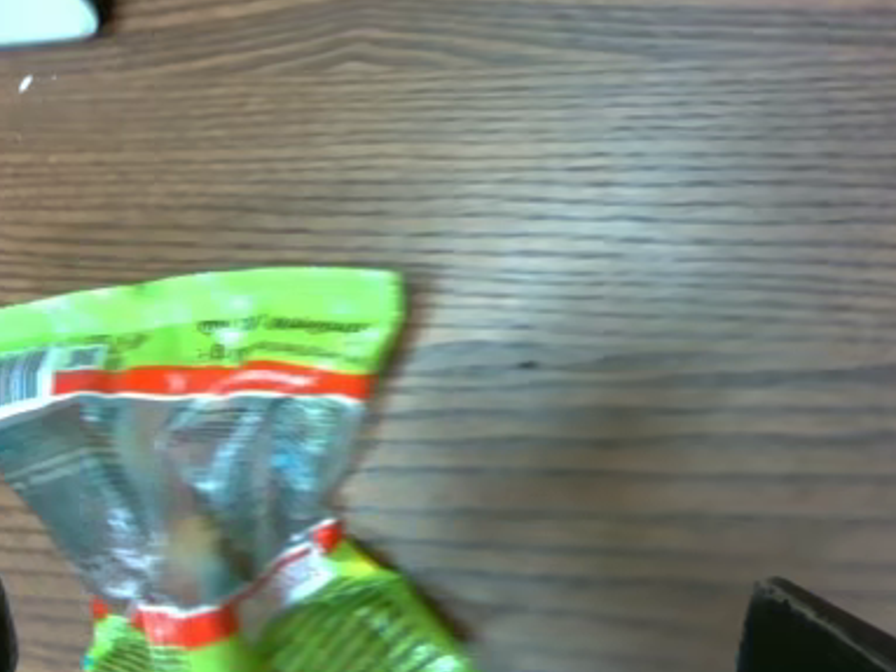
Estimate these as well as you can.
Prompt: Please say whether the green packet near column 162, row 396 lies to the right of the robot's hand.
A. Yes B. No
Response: B

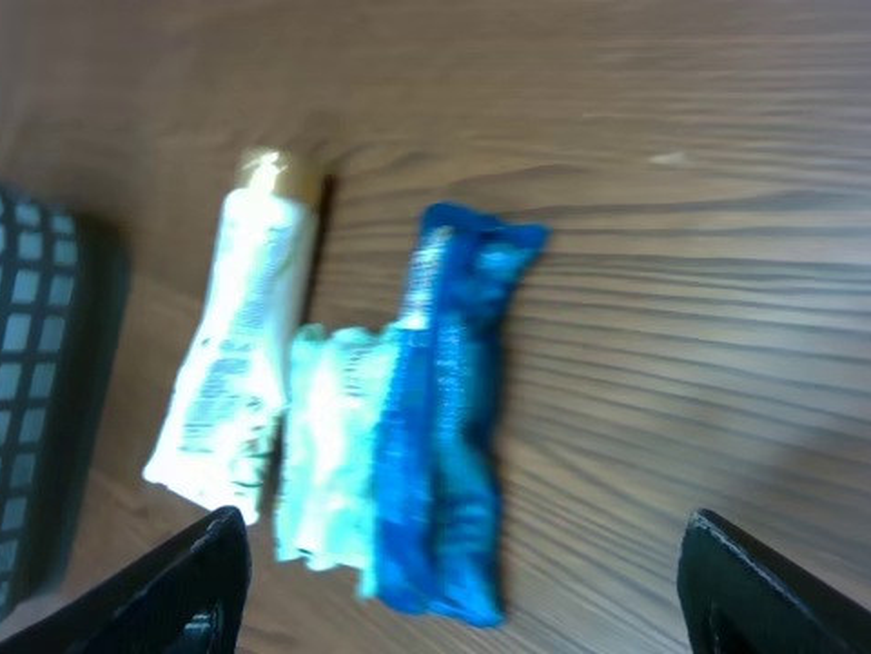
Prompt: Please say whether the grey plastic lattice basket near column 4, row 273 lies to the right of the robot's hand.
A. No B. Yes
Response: A

